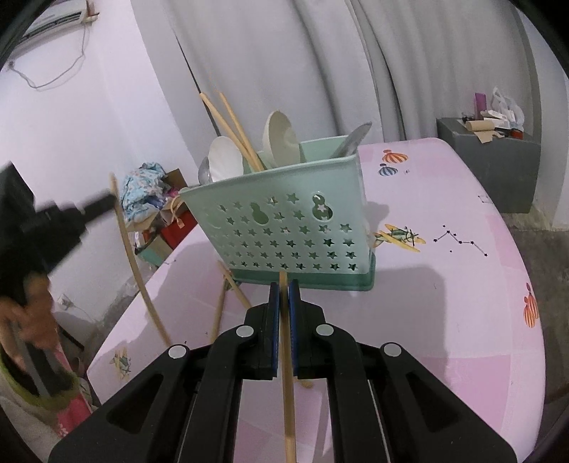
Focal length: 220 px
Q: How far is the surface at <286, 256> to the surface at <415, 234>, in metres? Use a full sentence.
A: The actual distance between the surface at <286, 256> and the surface at <415, 234> is close to 0.16 metres.
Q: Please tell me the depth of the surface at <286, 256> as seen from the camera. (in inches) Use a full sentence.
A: Measured from the camera, the surface at <286, 256> is 9 inches away.
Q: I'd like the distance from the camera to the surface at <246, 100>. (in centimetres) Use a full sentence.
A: The distance between the lens and the surface at <246, 100> is 97 centimetres.
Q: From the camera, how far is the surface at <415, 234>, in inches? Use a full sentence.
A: The estimated depth of the surface at <415, 234> from the camera is 9 inches.
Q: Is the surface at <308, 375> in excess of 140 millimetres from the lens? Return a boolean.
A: False
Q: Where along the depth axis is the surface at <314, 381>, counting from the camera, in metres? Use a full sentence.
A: Measured from the camera, the surface at <314, 381> is 0.15 metres away.
